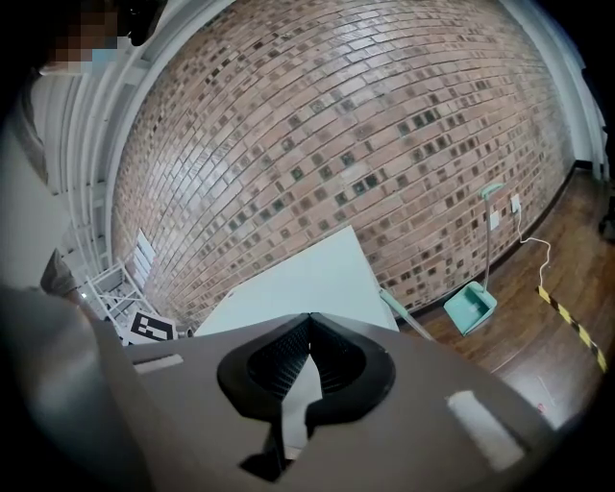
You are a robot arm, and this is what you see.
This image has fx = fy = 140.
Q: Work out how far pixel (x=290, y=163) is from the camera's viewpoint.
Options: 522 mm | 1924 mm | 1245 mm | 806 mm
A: 522 mm
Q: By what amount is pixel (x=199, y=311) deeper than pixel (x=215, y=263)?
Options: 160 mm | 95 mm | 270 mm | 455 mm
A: 270 mm
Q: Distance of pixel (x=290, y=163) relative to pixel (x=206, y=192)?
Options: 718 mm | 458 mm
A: 458 mm
